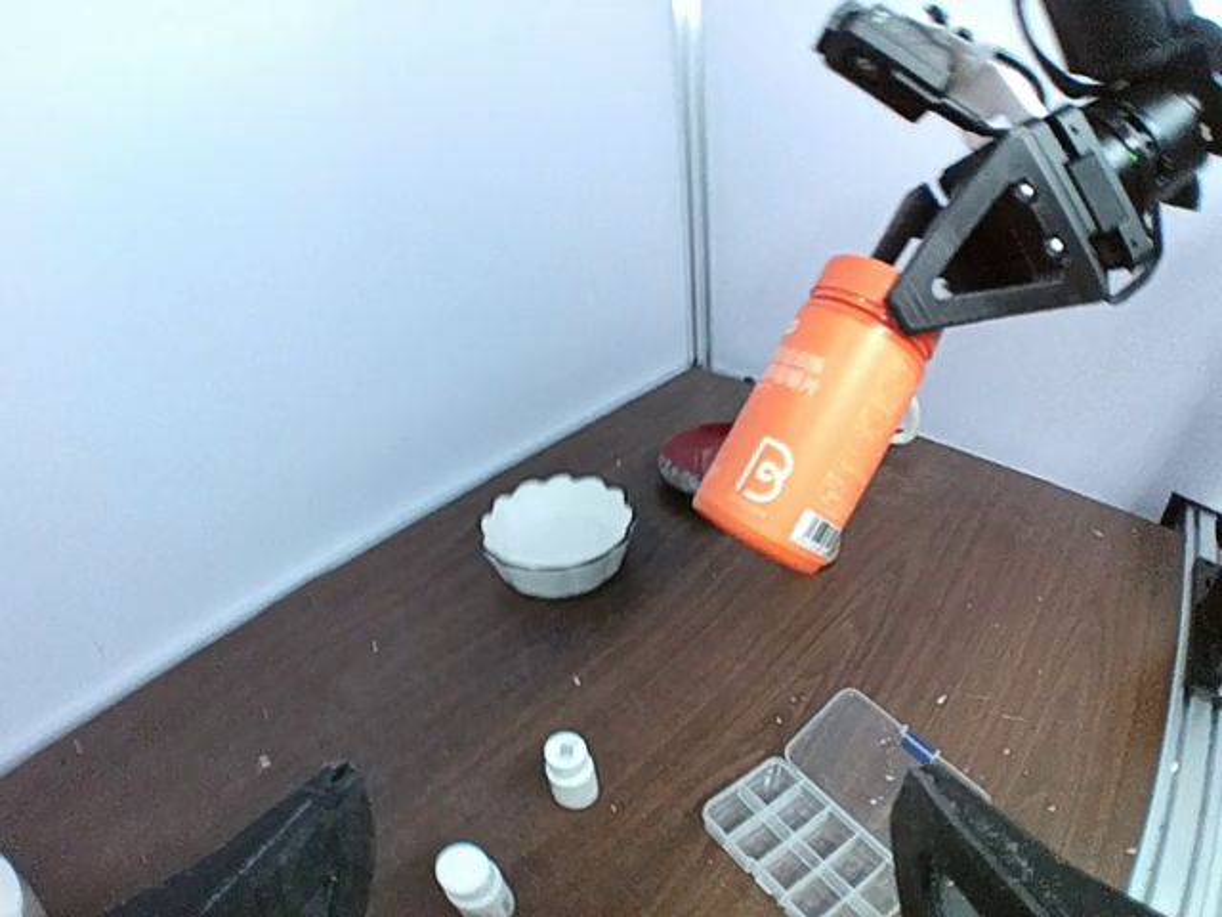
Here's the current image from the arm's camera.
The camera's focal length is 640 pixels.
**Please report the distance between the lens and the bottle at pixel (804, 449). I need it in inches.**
8.3in

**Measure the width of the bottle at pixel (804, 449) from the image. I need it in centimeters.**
5.0cm

